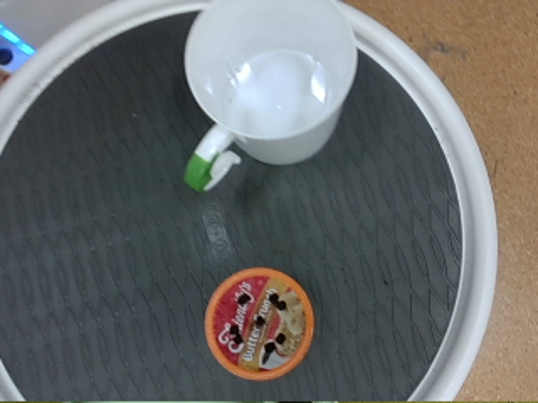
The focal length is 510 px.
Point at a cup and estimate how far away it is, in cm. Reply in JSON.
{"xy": [269, 81], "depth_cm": 29.1}
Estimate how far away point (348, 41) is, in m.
0.222
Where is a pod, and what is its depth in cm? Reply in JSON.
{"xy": [258, 328], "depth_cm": 24.1}
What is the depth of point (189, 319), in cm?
28.4
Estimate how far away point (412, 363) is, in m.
0.273
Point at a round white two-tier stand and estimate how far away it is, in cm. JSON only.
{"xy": [479, 235], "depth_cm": 27.3}
